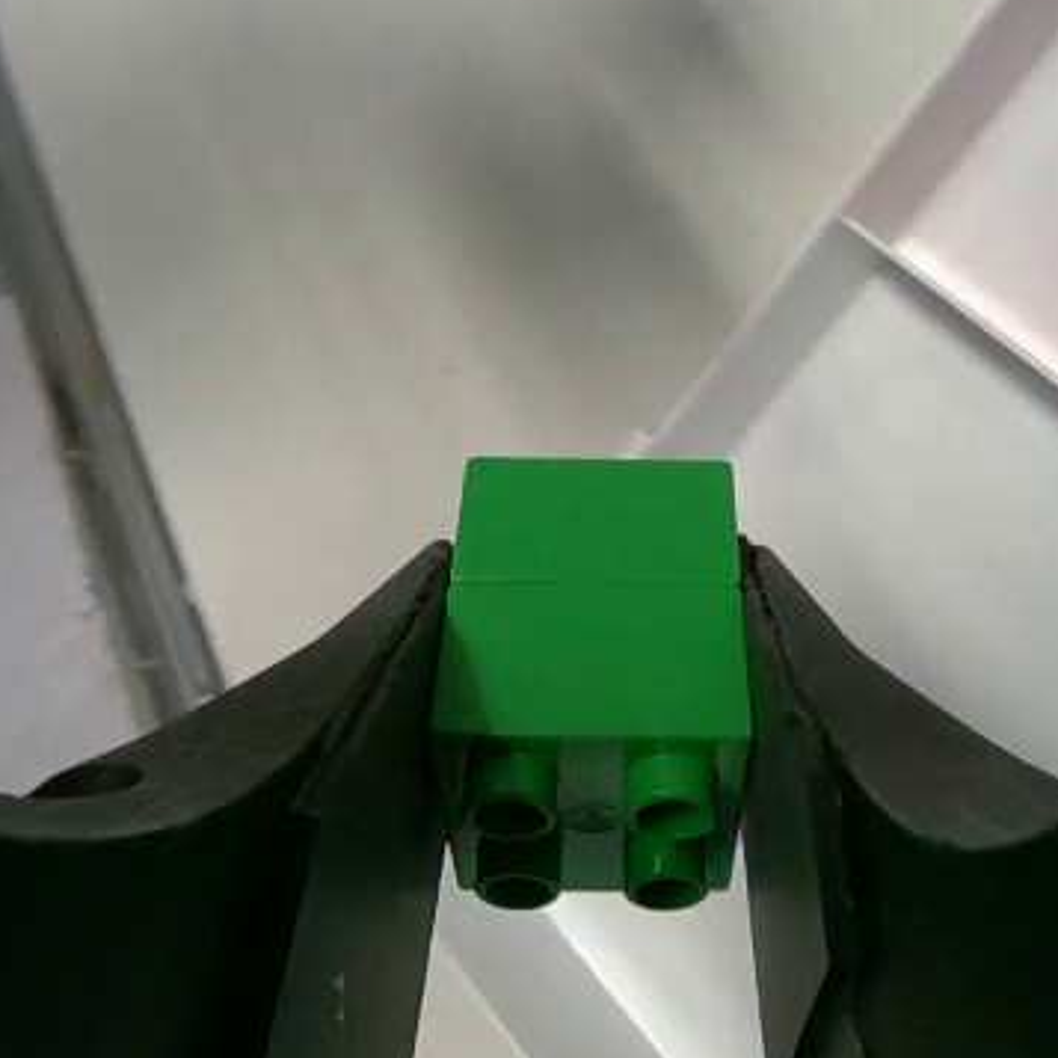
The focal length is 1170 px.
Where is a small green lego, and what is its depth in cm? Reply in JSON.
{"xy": [588, 686], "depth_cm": 11.6}
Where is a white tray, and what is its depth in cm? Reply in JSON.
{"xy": [937, 380], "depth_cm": 27.8}
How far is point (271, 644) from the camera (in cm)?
38.7
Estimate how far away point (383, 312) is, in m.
0.378
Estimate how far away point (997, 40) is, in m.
0.256
